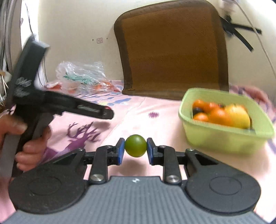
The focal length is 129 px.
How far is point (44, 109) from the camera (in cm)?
13.1
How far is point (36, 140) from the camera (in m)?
0.140
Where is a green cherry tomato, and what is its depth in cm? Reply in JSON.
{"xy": [136, 145], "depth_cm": 13.6}
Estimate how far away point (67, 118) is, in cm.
31.5
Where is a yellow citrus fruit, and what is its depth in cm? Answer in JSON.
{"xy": [239, 115], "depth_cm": 15.4}
